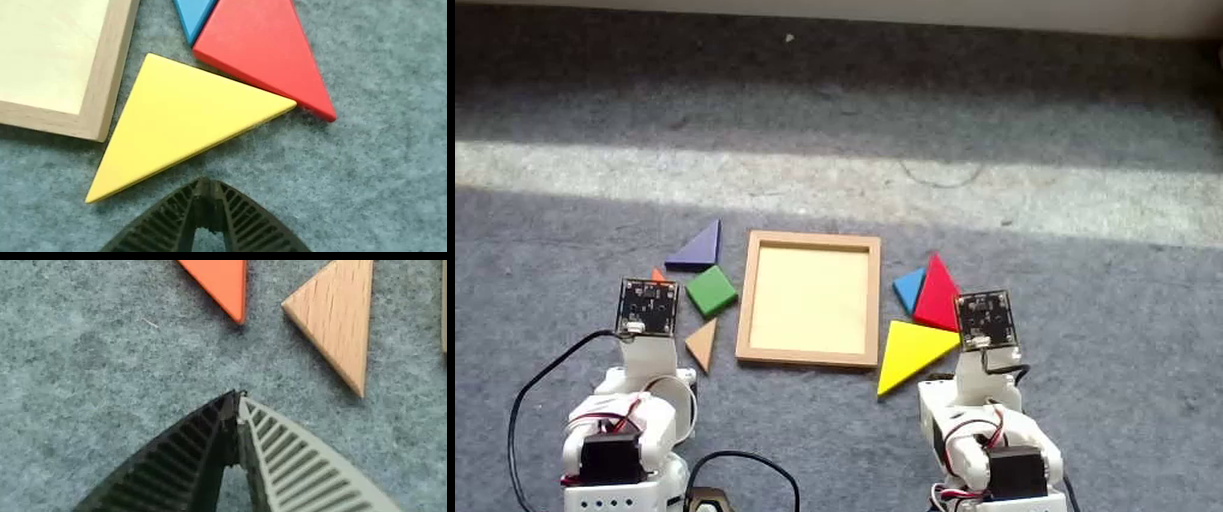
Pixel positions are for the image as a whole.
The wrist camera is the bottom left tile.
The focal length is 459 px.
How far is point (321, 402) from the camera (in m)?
0.14
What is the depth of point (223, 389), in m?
0.14
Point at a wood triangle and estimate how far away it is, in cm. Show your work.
Position in the image: (339, 311)
Edge pixels: (282, 306), (370, 311)
Size in the image = √((370 - 282)² + (311 - 306)²) = 88 px
True size ≈ 2.4 cm
Depth = focal length · true size / size in the image = 459 · 2.4 / 88 = 12.5 cm
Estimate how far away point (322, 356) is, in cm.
13.7
